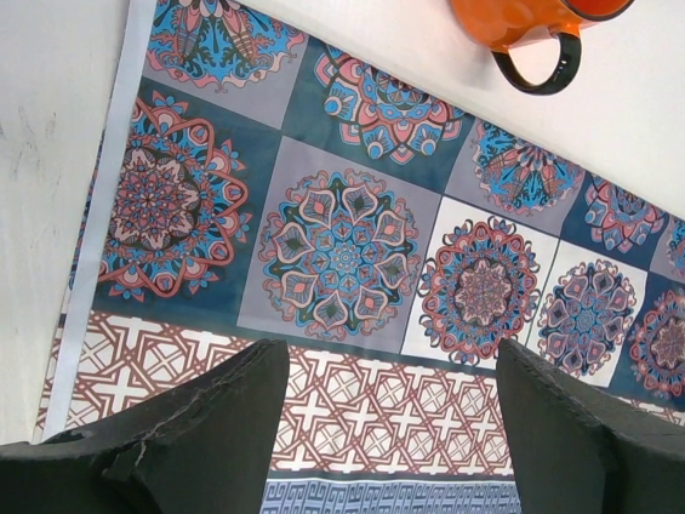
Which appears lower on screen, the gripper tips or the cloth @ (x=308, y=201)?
The gripper tips.

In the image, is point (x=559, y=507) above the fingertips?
No.

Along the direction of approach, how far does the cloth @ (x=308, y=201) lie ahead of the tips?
5.7 in.

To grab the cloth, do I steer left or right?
Left.

